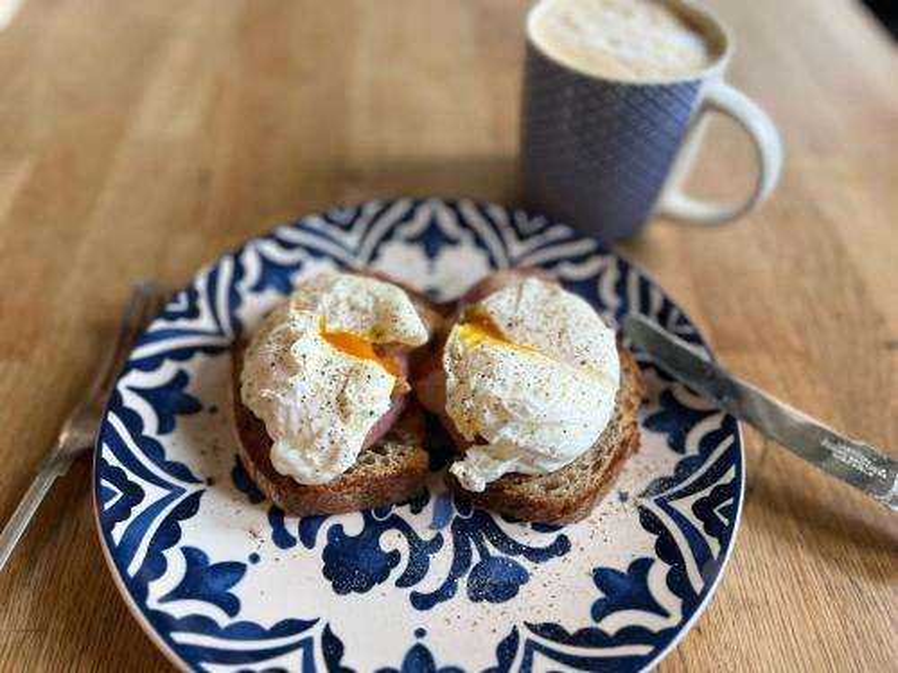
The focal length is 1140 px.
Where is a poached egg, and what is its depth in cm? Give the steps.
Pixel: (327, 370)
Edge pixels: (281, 472), (370, 279)
Size in pixels = sqrt((370 - 281)^2 + (472 - 279)^2) = 213 px
Actual size: about 7.7 cm
Depth = focal length * actual size / size in pixels = 1140 * 7.7 / 213 = 41.2 cm
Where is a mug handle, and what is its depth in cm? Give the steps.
Pixel: (762, 149)
Edge pixels: (690, 221), (757, 104)
Size in pixels = sqrt((757 - 690)^2 + (221 - 104)^2) = 135 px
Actual size: about 5.7 cm
Depth = focal length * actual size / size in pixels = 1140 * 5.7 / 135 = 48.1 cm
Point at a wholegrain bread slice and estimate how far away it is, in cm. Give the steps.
Pixel: (575, 476)
Edge pixels: (509, 515), (643, 395)
Size in pixels = sqrt((643 - 509)^2 + (515 - 395)^2) = 180 px
Actual size: about 6.5 cm
Depth = focal length * actual size / size in pixels = 1140 * 6.5 / 180 = 41.2 cm
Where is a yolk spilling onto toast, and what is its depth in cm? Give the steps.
Pixel: (358, 349)
Edge pixels: (320, 327), (401, 372)
Size in pixels = sqrt((401 - 320)^2 + (372 - 327)^2) = 93 px
Actual size: about 3.4 cm
Depth = focal length * actual size / size in pixels = 1140 * 3.4 / 93 = 41.7 cm
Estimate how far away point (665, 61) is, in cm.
48.6
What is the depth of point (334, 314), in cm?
42.7
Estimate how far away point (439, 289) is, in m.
0.494
